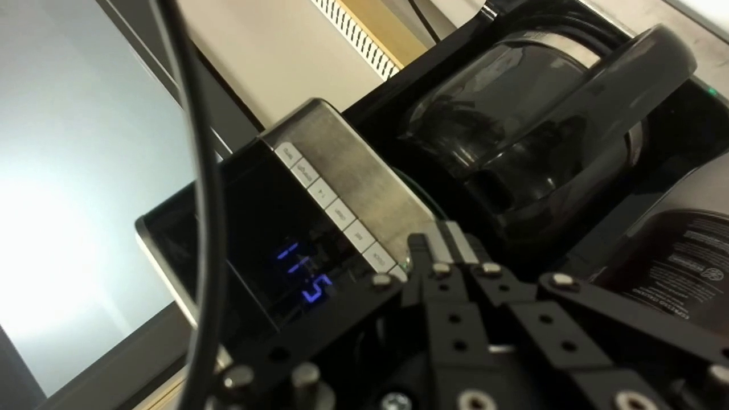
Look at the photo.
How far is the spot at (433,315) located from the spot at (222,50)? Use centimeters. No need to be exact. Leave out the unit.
63
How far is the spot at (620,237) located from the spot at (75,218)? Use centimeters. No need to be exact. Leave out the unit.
76
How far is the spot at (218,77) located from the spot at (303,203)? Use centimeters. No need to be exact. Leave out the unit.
47
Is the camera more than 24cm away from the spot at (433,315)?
nope
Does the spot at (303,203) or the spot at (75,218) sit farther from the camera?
spot at (75,218)
